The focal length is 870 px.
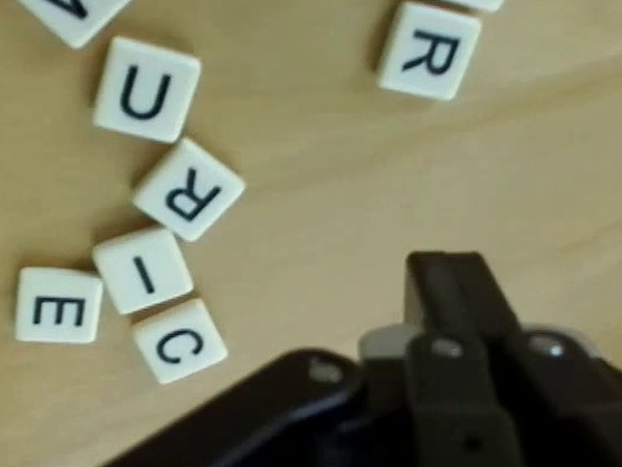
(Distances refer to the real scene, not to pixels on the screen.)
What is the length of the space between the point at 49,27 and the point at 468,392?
0.354ft

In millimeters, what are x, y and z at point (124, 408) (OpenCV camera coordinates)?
(-48, 45, 225)

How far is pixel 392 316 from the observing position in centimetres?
22.9

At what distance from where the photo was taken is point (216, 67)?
0.181 meters

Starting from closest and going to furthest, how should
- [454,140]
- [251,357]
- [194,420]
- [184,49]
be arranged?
[194,420] < [184,49] < [454,140] < [251,357]

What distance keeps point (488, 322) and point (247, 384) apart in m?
0.042

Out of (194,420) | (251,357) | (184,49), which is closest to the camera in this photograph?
(194,420)

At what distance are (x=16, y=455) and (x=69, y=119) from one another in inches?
3.78

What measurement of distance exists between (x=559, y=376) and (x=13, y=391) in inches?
5.61

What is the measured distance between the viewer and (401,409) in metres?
0.123

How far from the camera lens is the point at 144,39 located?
0.174m

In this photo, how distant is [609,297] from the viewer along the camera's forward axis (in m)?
0.243

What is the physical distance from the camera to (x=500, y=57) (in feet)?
0.640

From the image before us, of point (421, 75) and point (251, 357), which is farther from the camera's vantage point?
point (251, 357)

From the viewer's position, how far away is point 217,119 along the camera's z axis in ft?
0.614

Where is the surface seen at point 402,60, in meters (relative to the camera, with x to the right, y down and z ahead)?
(0.020, -0.037, 0.186)

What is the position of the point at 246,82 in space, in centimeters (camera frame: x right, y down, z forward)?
(-1.4, -3.2, 18.4)

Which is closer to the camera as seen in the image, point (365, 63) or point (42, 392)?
point (365, 63)

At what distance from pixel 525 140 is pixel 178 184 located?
8.3 centimetres

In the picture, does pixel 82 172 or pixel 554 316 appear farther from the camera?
pixel 554 316

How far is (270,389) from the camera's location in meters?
0.117

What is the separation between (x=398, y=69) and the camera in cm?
18.7

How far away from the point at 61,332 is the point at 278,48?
8.4cm
